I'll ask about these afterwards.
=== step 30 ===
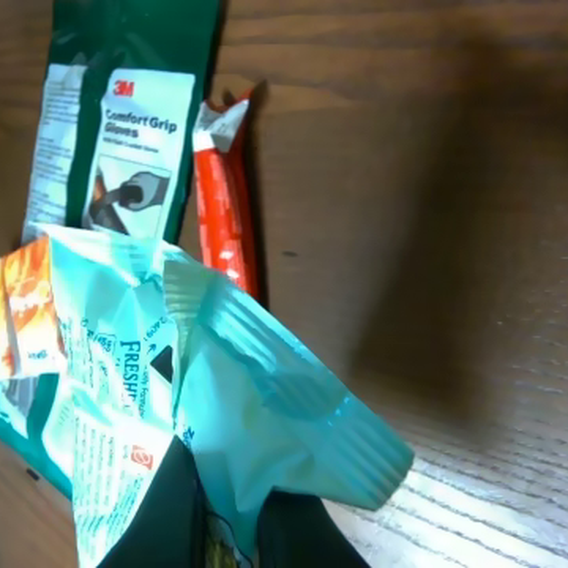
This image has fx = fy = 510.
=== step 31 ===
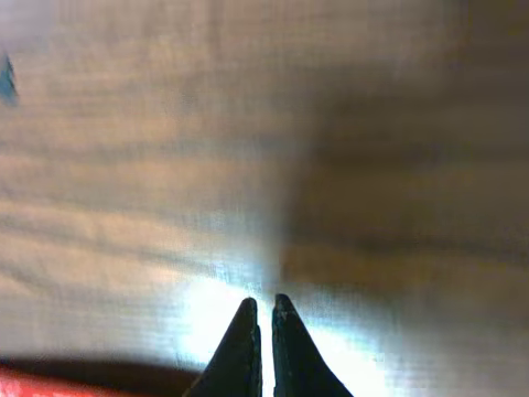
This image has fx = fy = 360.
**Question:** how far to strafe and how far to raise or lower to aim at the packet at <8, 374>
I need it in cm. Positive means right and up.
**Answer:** -10.2, -5.4

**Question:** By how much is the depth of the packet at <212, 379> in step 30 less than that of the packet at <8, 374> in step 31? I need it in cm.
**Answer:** 5.8

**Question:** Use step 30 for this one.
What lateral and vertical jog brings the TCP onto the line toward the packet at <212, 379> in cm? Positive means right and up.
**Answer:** -0.1, +2.1

